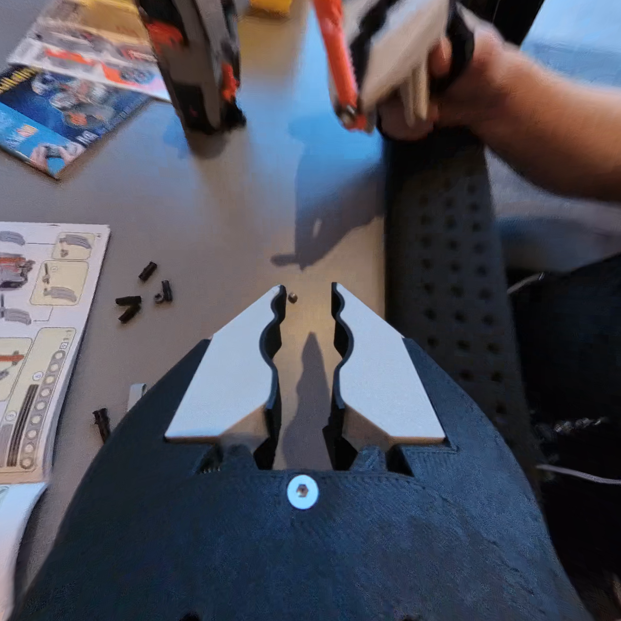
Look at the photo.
1. How far away from the viewer does the grey table at 218,208 sit?
Options: 0.120m | 0.062m | 0.232m | 0.449m
0.232m
2. How far away from the viewer does the open instruction booklet at 37,336 sit?
Options: 0.372m | 1.535m | 0.183m | 0.756m
0.183m
3. How far away from the viewer does the orange beam at 337,63 sit?
Options: 0.111m | 0.058m | 0.016m | 0.030m
0.111m
4. How far away from the viewer does the surface at 123,114 sit?
Options: 0.121m | 0.511m | 0.249m
0.249m
5. How far away from the viewer does the surface at 186,183 sit?
Options: 0.236m | 0.114m | 0.164m
0.236m
6. How far away from the viewer does the surface at 115,19 sit?
Options: 0.287m | 0.439m
0.287m
